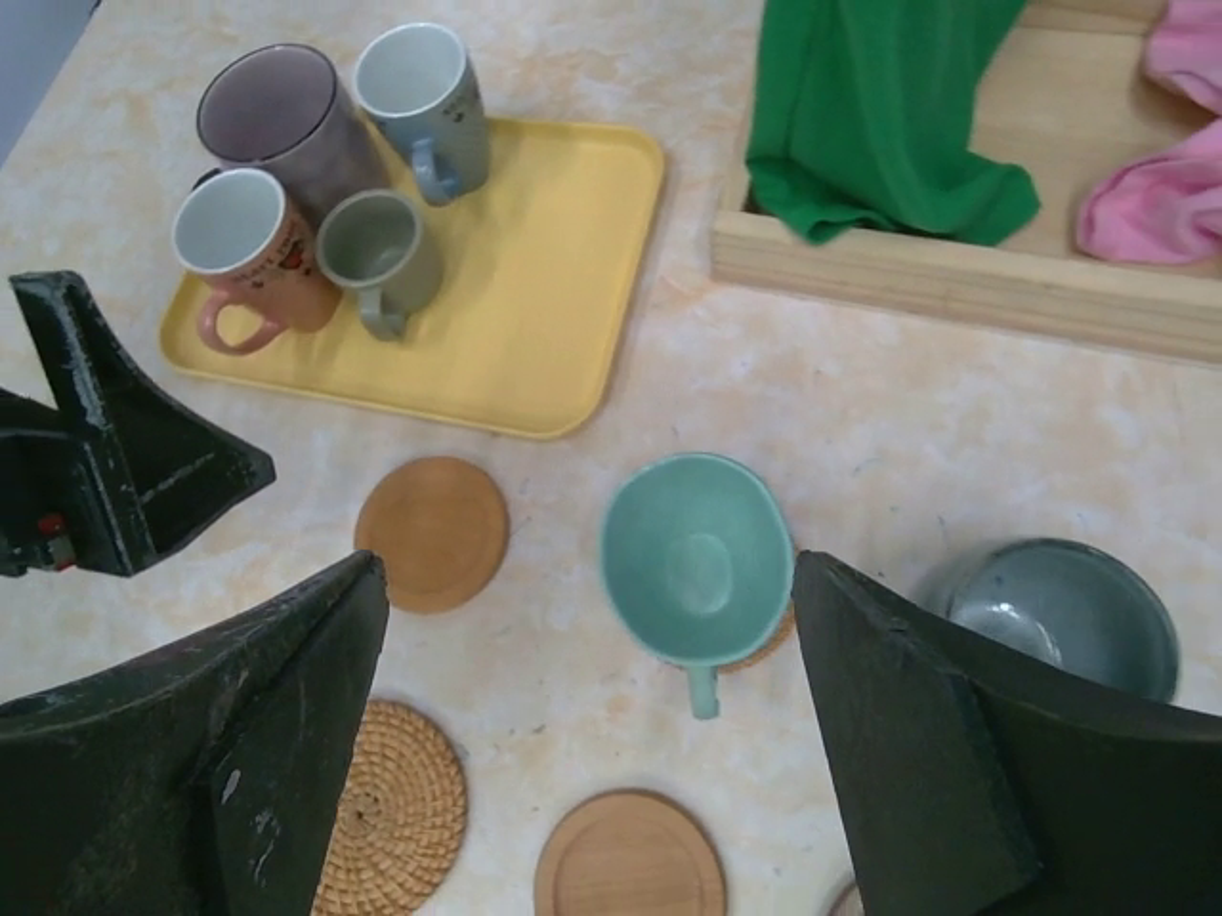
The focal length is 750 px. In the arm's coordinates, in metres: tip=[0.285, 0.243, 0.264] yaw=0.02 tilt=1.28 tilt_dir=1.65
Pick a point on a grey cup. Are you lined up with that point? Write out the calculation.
Grey cup: pixel (417, 86)
Going straight down, the gripper lands at: (682, 696)
Offset right in the picture ≈ -0.141 m
Offset up in the picture ≈ 0.343 m
Picture right, in the arm's axes = (cos(yaw), sin(yaw)) = (cos(0.02), sin(0.02)) = (1.000, 0.020)
Picture up, in the arm's axes = (-sin(yaw), cos(yaw)) = (-0.020, 1.000)
Move = offset right × picture right + offset up × picture up = -0.141 × (1.000, 0.020) + 0.343 × (-0.020, 1.000) = (-0.148, 0.340) m
Target = tip + move = (0.285, 0.243) + (-0.148, 0.340) = (0.137, 0.583) m
Length of the move = √((-0.148)² + 0.340²) = 0.371 m
Lined up (within 0.02 m)? 0.371 ≥ 0.02, so no
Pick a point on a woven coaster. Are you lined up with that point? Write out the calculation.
Woven coaster: pixel (401, 821)
Going straight down, the gripper lands at: (682, 696)
Offset right in the picture ≈ -0.141 m
Offset up in the picture ≈ -0.059 m
Picture right, in the arm's axes = (cos(yaw), sin(yaw)) = (cos(0.02), sin(0.02)) = (1.000, 0.020)
Picture up, in the arm's axes = (-sin(yaw), cos(yaw)) = (-0.020, 1.000)
Move = offset right × picture right + offset up × picture up = -0.141 × (1.000, 0.020) + (-0.059) × (-0.020, 1.000) = (-0.140, -0.062) m
Target = tip + move = (0.285, 0.243) + (-0.140, -0.062) = (0.145, 0.181) m
Length of the move = √((-0.140)² + (-0.062)²) = 0.153 m
Lined up (within 0.02 m)? 0.153 ≥ 0.02, so no
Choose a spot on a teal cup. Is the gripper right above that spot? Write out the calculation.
Teal cup: pixel (697, 548)
Going straight down, the gripper lands at: (682, 696)
Offset right in the picture ≈ 0.011 m
Offset up in the picture ≈ 0.072 m
Picture right, in the arm's axes = (cos(yaw), sin(yaw)) = (cos(0.02), sin(0.02)) = (1.000, 0.020)
Picture up, in the arm's axes = (-sin(yaw), cos(yaw)) = (-0.020, 1.000)
Move = offset right × picture right + offset up × picture up = 0.011 × (1.000, 0.020) + 0.072 × (-0.020, 1.000) = (0.010, 0.072) m
Target = tip + move = (0.285, 0.243) + (0.010, 0.072) = (0.295, 0.315) m
Length of the move = √(0.010² + 0.072²) = 0.073 m
Lined up (within 0.02 m)? 0.073 ≥ 0.02, so no
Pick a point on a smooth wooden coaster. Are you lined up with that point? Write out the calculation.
Smooth wooden coaster: pixel (434, 520)
Going straight down, the gripper lands at: (682, 696)
Offset right in the picture ≈ -0.135 m
Offset up in the picture ≈ 0.096 m
Picture right, in the arm's axes = (cos(yaw), sin(yaw)) = (cos(0.02), sin(0.02)) = (1.000, 0.020)
Picture up, in the arm's axes = (-sin(yaw), cos(yaw)) = (-0.020, 1.000)
Move = offset right × picture right + offset up × picture up = -0.135 × (1.000, 0.020) + 0.096 × (-0.020, 1.000) = (-0.137, 0.093) m
Target = tip + move = (0.285, 0.243) + (-0.137, 0.093) = (0.148, 0.336) m
Length of the move = √((-0.137)² + 0.093²) = 0.166 m
Lined up (within 0.02 m)? 0.166 ≥ 0.02, so no
